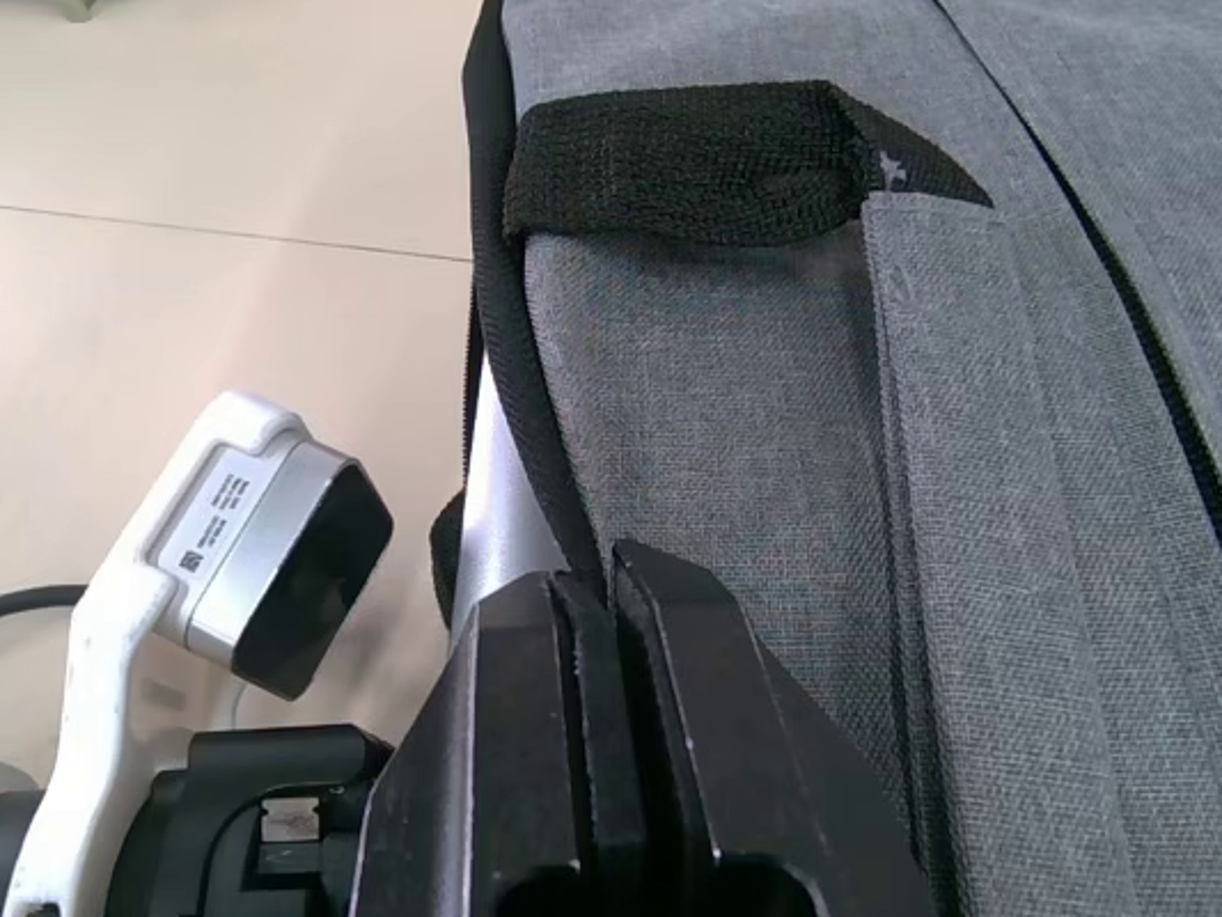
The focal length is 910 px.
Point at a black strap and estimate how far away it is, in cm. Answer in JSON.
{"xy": [766, 163], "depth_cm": 12.3}
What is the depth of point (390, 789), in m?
0.064
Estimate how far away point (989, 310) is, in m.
0.110
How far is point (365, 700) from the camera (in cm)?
20.1
